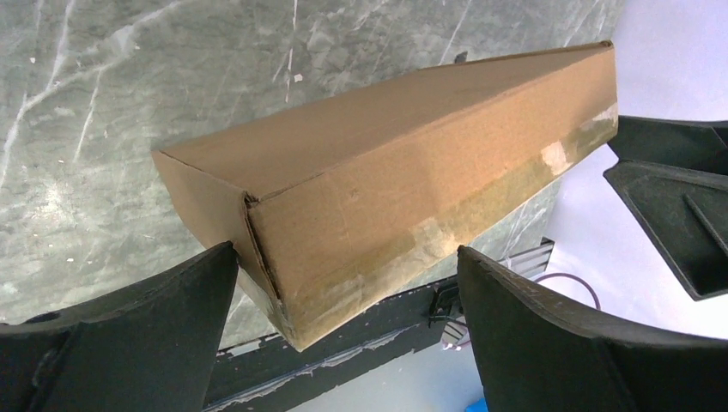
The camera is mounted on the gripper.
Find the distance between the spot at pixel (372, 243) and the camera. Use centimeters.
approx. 14.0cm
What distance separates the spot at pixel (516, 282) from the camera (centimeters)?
approx. 10.2cm
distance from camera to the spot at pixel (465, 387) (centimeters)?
approx. 77.8cm
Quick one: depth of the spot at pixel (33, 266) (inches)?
approx. 9.3in
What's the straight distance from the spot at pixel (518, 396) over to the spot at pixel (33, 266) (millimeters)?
approx. 289mm
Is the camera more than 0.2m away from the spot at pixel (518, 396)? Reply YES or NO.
NO
